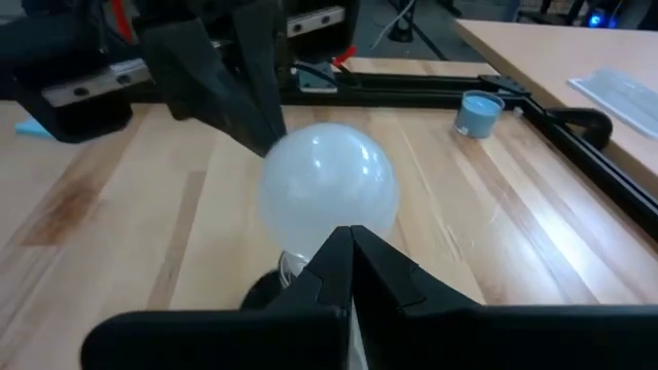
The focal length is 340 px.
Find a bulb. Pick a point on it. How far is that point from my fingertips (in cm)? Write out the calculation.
Where the fingertips would meet: at (359, 239), depth: about 10.9 cm
Bulb: at (327, 185), depth: about 11.7 cm
Ahead = object depth - fingertip depth = 11.7 - 10.9 = 0.8 cm
Right of the fingertips: about -1.0 cm
Down from the fingertips: about -1.7 cm
Distance = sqrt(ahead^2 + right^2 + down^2) = sqrt(0.8^2 + (-1.0)^2 + (-1.7)^2) = 2.1 cm
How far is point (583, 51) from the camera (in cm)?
71.3
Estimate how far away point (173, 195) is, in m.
0.312
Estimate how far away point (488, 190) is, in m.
0.351
